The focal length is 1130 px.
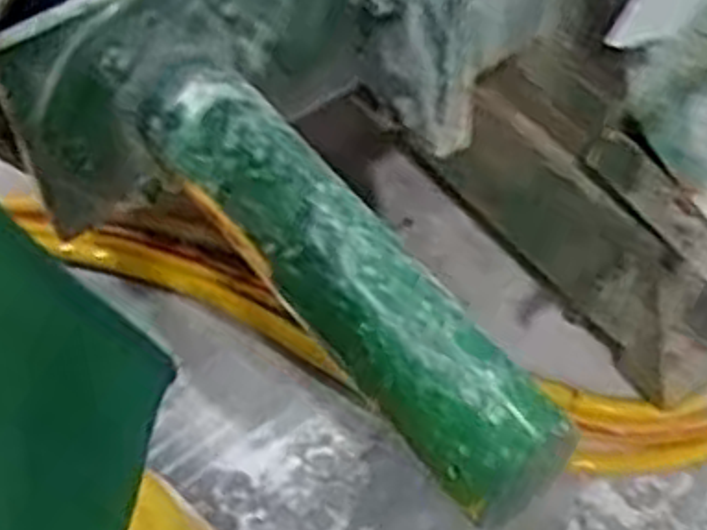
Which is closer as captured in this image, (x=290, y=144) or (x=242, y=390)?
(x=290, y=144)

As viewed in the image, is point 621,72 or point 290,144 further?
point 621,72

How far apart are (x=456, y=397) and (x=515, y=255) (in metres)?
0.841

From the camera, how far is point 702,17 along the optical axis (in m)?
1.184

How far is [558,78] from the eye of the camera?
46.97 inches

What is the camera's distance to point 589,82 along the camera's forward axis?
1.161 metres

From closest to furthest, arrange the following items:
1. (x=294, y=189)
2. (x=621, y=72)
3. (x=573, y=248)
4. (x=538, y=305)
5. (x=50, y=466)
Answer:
(x=50, y=466)
(x=294, y=189)
(x=621, y=72)
(x=573, y=248)
(x=538, y=305)

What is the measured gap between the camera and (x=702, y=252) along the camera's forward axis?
3.731 ft

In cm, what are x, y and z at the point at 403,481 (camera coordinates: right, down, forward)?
(5.9, 25.6, 133.0)

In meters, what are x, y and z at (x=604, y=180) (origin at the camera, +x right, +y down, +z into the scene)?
(0.271, -0.092, 1.201)

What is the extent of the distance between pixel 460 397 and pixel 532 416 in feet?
0.146

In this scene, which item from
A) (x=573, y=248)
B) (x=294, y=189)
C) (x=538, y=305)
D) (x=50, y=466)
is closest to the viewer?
(x=50, y=466)

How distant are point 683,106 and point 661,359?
314 mm

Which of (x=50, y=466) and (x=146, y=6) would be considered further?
(x=146, y=6)

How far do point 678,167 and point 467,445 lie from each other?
1.977 ft

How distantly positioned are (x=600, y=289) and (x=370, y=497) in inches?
14.37

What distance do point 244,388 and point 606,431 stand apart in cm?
44.8

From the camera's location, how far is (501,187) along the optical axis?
1.367 m

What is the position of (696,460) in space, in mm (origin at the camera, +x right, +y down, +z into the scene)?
(418, 238, 1344)

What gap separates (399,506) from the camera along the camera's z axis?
1.318 m

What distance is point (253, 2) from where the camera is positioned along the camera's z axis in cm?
86.0

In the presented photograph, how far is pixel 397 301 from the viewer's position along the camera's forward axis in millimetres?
715

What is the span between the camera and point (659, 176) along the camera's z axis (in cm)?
114.1
